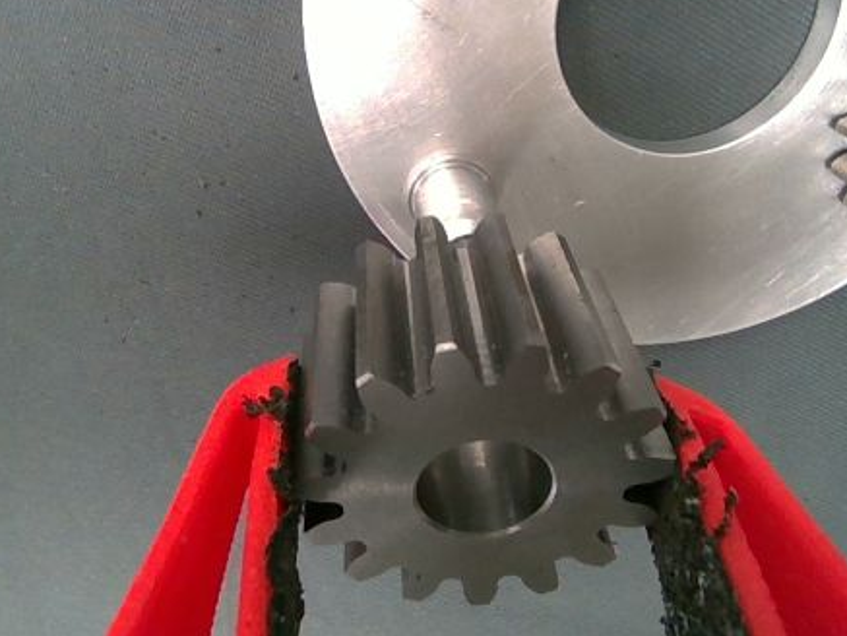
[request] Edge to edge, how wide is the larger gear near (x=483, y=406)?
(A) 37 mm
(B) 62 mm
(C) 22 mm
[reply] (A)
